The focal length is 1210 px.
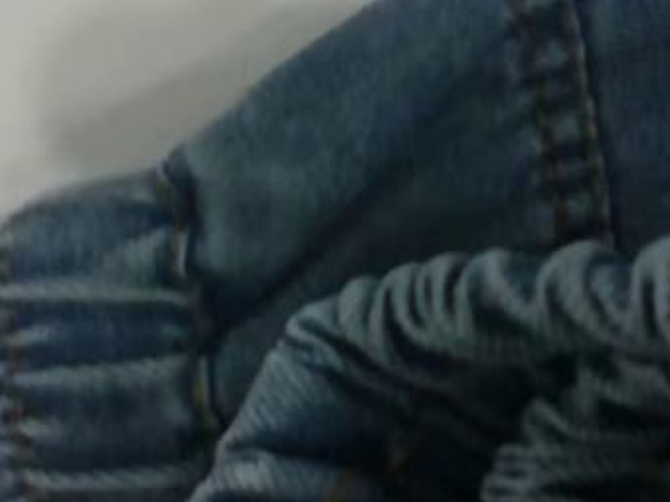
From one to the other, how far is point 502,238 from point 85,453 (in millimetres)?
64

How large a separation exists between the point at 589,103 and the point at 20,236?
8.0 centimetres

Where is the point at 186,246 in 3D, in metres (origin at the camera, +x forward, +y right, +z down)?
(0.160, -0.019, -0.001)

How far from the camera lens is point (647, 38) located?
173mm

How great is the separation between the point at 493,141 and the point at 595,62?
0.061 ft

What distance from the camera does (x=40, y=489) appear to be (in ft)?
0.503

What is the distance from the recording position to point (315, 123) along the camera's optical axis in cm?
16.3

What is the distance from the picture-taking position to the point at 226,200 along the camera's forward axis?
160 mm

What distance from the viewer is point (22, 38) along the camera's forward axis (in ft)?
0.566

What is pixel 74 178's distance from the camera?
6.81 inches

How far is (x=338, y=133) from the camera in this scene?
6.39 inches

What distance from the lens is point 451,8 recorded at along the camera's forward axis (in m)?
0.167

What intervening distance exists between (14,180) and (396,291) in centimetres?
5.9

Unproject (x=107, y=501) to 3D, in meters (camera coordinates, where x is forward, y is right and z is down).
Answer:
(0.155, -0.029, 0.032)

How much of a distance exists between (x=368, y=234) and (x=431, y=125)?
0.017 meters

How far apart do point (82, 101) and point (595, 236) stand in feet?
0.247

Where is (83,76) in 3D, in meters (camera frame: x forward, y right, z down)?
(0.173, -0.035, -0.024)

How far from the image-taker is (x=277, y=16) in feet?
0.575
